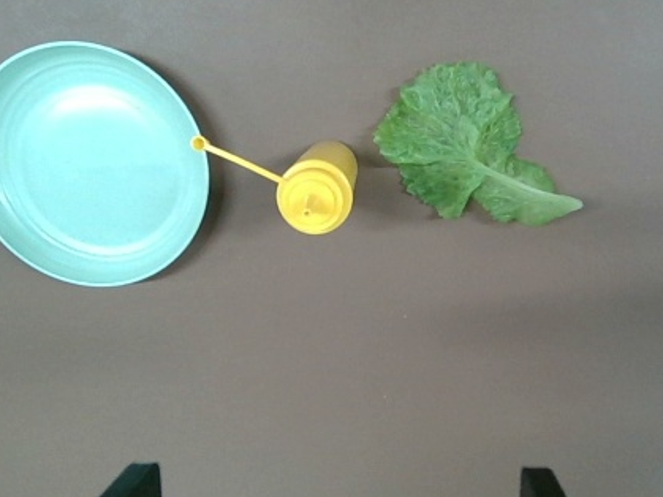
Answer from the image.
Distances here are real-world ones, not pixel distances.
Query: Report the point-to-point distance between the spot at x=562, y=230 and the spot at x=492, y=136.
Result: 10.5 cm
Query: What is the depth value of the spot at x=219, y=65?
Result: 50.9 cm
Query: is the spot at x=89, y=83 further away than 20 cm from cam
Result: yep
